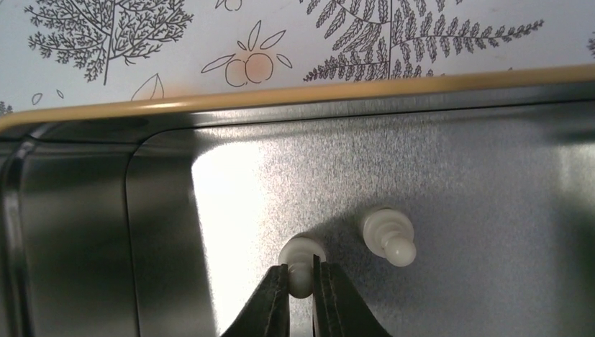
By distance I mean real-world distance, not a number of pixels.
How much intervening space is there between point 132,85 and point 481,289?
14.3cm

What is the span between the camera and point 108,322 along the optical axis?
98 millimetres

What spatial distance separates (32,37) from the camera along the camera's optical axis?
11.7 cm

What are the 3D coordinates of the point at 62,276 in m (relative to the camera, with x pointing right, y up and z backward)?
(-0.062, -0.028, -0.081)

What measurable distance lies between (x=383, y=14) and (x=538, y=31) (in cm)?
5.1

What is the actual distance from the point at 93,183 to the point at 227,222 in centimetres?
4.3

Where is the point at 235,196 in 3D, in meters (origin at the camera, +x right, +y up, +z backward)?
(-0.022, -0.010, -0.108)

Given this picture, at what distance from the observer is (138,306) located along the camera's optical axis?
113mm

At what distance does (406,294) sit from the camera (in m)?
0.10

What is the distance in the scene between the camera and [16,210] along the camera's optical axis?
6.9 cm

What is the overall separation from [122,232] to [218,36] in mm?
77

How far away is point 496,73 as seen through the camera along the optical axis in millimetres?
50

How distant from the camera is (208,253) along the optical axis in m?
0.11

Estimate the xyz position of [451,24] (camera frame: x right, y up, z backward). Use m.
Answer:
(0.051, 0.048, -0.102)

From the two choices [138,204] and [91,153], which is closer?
[91,153]

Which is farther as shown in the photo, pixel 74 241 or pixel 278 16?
pixel 278 16

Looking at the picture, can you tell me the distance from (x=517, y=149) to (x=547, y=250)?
0.04m

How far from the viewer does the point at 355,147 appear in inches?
4.06

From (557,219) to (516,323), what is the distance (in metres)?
0.04

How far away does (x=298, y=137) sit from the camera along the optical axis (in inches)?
4.11
